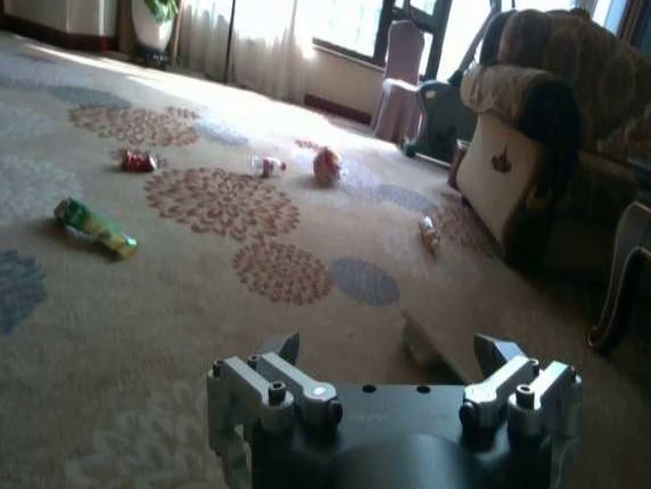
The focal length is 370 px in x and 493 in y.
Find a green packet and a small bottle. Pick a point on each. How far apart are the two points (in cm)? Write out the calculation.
Green packet: pixel (72, 213), depth ≈ 100.3 cm
Small bottle: pixel (264, 165), depth ≈ 174.0 cm
Gap across the image ≈ 36.6 cm
Depth gap = 174.0 − 100.3 = 73.7 cm
Distance = √(gap across the image² + depth gap²) = √(36.6² + 73.7²) = 82.3 cm
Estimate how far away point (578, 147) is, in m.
1.577
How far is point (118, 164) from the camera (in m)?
1.425
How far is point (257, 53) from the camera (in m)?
3.788
